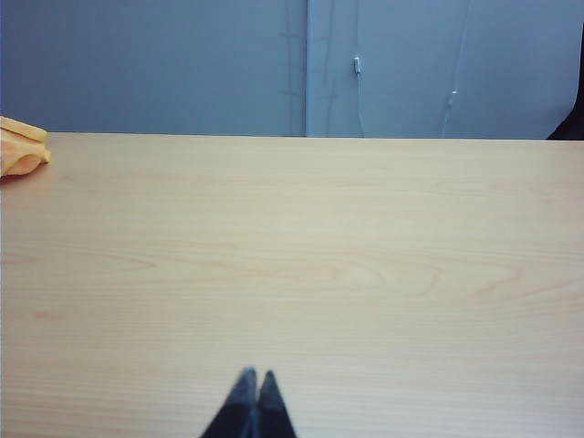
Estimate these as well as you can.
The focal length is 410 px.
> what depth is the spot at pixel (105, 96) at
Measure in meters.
1.830 m
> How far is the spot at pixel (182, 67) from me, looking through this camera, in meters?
1.852 m
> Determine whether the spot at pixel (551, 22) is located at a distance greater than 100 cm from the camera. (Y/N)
Y
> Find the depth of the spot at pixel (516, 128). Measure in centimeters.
203.1 cm
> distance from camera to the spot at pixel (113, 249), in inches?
16.6 in
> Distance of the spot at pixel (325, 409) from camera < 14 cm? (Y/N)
N
